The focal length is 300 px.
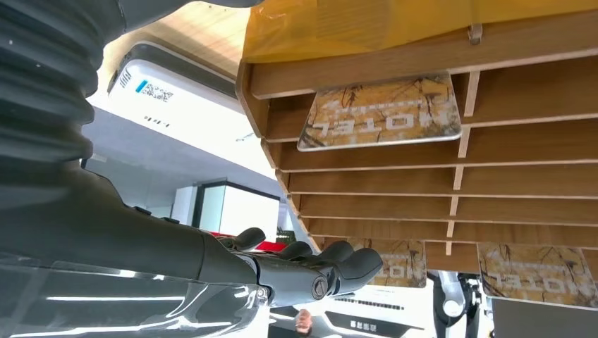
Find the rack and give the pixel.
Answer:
[438,176]

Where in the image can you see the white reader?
(176, 92)

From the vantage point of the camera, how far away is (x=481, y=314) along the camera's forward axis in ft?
5.962
